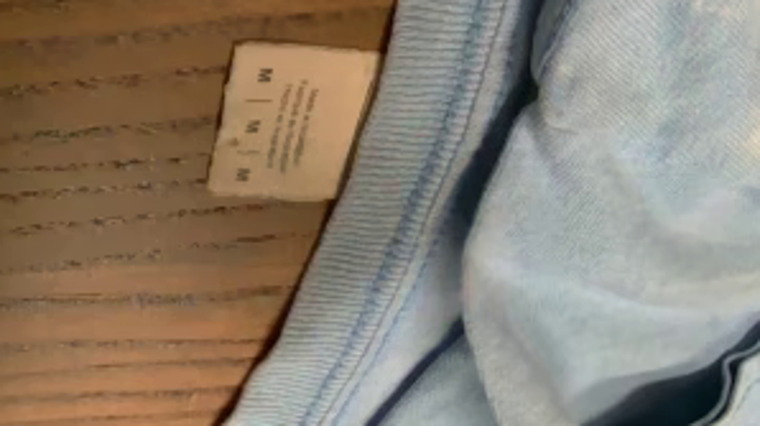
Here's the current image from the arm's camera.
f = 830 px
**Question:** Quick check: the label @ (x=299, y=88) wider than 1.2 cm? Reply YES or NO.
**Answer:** YES.

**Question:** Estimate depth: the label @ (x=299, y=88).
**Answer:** 5.1 in.

